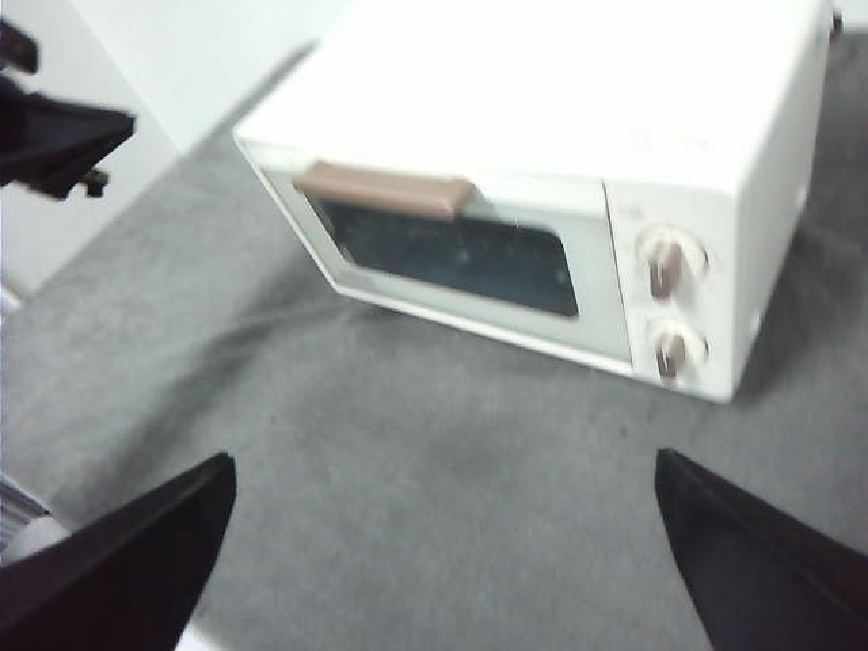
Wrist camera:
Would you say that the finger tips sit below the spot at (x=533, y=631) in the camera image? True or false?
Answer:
false
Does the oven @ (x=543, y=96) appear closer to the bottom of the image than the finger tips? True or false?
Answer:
false
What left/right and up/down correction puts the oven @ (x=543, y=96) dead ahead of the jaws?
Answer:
right: 2.3 inches, up: 2.6 inches
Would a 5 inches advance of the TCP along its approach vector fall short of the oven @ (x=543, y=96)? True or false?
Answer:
true
